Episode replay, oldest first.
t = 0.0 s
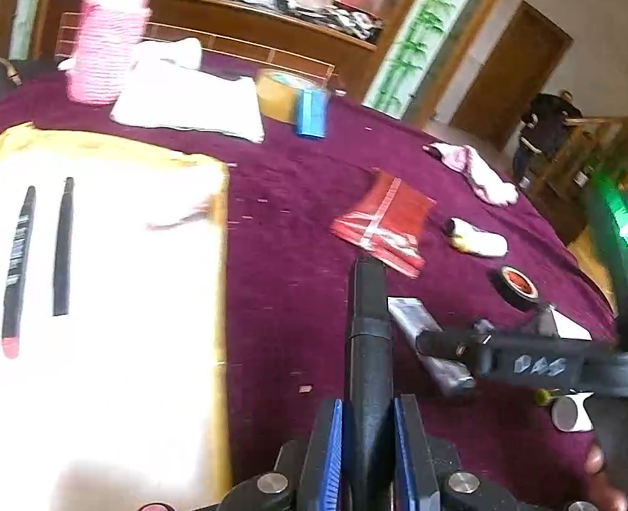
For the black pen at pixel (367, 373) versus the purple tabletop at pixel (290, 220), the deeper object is the purple tabletop.
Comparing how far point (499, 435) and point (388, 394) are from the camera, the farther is point (499, 435).
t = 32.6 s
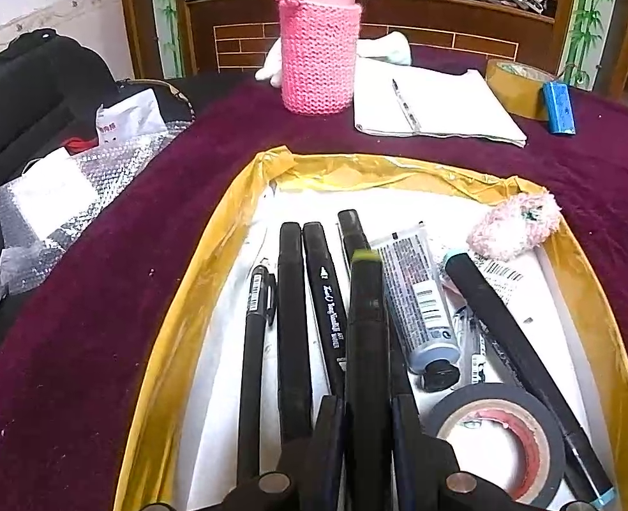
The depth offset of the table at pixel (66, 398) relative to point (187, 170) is -0.151 meters.
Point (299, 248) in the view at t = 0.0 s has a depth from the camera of 0.318 meters.
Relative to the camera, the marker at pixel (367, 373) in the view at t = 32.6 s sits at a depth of 0.120 meters.
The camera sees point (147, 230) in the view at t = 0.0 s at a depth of 0.251 meters.
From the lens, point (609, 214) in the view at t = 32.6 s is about 0.272 meters away.
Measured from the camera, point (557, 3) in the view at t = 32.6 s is 0.845 meters away.
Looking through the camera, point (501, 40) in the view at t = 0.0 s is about 3.887 meters away.
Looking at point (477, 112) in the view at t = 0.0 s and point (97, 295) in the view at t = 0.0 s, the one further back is point (477, 112) in the view at t = 0.0 s.
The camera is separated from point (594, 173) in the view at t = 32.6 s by 0.324 meters.
